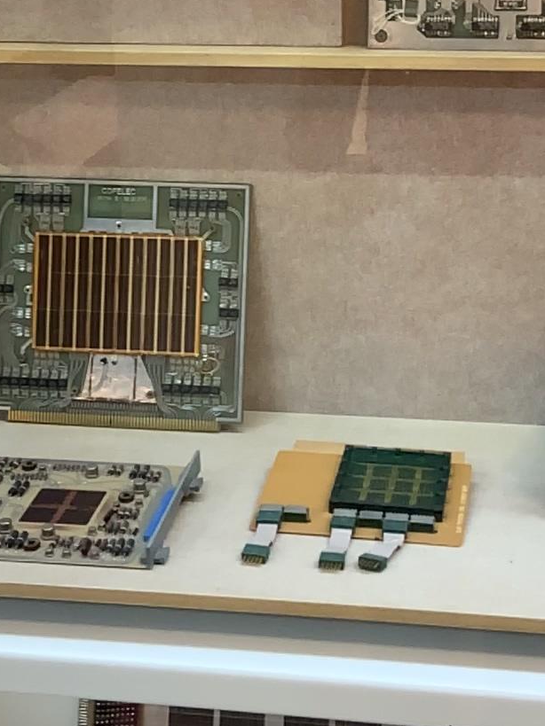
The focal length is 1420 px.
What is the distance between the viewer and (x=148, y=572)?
0.88m

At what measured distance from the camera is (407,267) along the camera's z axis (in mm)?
1026

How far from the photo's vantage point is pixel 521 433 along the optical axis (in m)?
1.04

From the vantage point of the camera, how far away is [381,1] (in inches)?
35.7

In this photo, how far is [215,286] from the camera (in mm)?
1020

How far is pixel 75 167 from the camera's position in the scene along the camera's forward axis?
0.96 meters

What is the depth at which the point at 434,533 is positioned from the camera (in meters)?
0.88

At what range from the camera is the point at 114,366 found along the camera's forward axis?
100 centimetres
